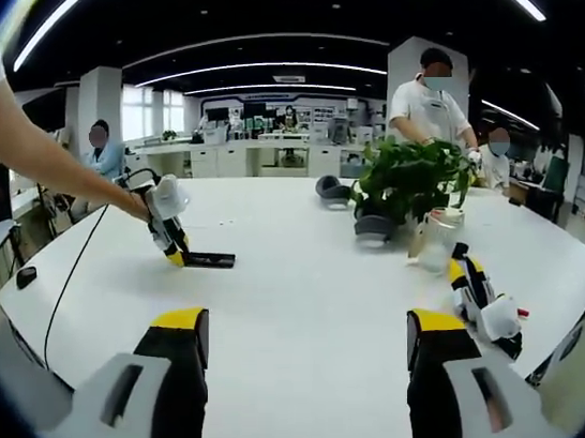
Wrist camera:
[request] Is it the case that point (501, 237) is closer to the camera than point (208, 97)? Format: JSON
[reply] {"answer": true}
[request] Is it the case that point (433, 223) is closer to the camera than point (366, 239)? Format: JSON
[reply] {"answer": true}
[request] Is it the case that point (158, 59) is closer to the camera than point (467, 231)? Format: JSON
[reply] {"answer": false}
